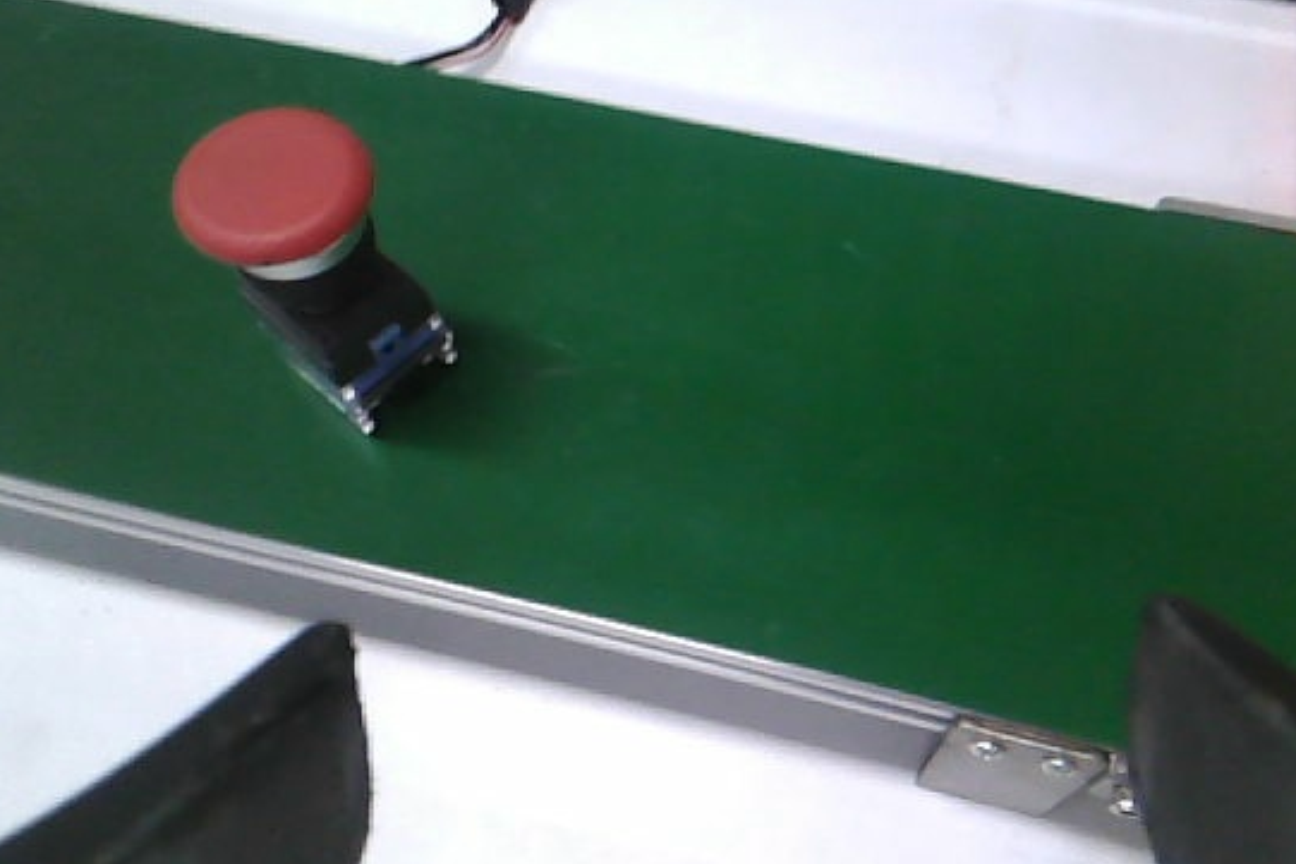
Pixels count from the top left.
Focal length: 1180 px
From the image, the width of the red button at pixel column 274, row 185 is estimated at 36 mm.
